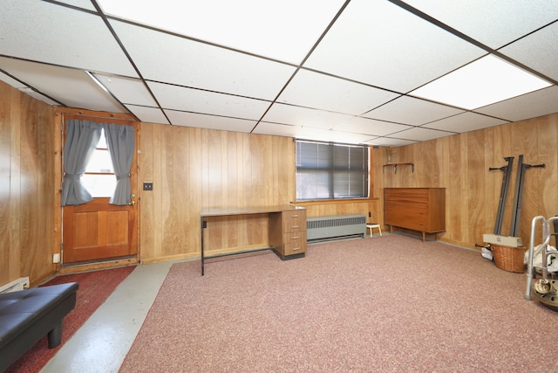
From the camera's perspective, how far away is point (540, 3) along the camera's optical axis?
104cm

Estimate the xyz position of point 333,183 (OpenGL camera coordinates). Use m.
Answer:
(1.24, 0.06, -4.31)

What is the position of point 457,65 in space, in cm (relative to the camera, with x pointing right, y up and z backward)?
(148, 101, -157)

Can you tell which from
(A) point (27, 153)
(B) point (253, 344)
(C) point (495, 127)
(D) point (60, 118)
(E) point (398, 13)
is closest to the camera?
(E) point (398, 13)

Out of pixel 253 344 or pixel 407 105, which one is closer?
pixel 253 344

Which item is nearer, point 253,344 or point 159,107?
point 253,344

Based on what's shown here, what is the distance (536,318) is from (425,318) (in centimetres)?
95

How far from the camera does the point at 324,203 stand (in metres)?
4.16

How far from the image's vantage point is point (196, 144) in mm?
3197

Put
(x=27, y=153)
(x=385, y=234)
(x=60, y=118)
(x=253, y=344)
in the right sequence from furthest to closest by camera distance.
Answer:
(x=385, y=234), (x=60, y=118), (x=27, y=153), (x=253, y=344)

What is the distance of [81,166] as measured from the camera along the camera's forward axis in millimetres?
2615

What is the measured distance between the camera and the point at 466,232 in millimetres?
3564

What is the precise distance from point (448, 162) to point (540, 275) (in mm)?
2108

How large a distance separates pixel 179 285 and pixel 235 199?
1.56m

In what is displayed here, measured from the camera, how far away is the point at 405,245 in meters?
3.67

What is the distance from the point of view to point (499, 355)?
1300 mm

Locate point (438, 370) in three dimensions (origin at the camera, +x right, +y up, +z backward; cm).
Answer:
(101, -116, -120)

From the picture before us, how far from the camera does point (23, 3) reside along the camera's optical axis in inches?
41.5

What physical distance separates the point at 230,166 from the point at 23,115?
2420mm

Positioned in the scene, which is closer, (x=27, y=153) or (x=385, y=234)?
(x=27, y=153)

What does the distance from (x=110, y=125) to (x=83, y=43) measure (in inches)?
70.5

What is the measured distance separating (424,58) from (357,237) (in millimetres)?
3545

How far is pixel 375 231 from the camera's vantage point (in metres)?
4.64
